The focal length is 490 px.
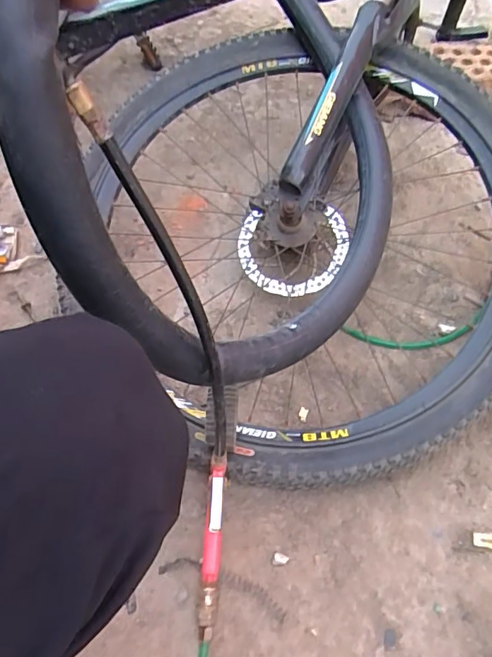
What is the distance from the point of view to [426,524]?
1.775 ft

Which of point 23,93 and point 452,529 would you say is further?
point 452,529

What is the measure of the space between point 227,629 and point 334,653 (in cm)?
10.9

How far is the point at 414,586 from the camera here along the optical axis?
50.9cm

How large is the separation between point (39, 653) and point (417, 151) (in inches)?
36.85

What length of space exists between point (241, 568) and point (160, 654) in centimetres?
11.2

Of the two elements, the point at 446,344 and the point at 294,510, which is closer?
the point at 294,510

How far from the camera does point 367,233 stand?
1.921 feet

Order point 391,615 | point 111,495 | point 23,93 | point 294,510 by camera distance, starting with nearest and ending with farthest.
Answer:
point 111,495 < point 23,93 < point 391,615 < point 294,510

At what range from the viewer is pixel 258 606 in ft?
1.659

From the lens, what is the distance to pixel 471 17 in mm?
1217

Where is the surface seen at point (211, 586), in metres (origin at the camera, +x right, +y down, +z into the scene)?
(-0.035, 0.263, 0.497)

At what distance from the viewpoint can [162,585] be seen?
51.7 centimetres

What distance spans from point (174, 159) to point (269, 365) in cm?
59.9

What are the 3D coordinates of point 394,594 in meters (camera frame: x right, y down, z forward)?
(0.154, 0.277, 0.506)

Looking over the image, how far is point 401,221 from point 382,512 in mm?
472

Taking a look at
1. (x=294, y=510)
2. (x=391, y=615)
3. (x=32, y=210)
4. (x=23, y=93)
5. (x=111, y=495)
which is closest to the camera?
(x=111, y=495)

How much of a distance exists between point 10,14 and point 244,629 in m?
0.541

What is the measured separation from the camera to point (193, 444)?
55.5 cm

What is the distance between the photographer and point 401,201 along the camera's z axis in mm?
828

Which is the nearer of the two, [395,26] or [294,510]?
[294,510]

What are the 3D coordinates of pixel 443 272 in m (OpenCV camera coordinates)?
(0.298, -0.085, 0.733)

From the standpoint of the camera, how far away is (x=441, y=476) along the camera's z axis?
0.570 m
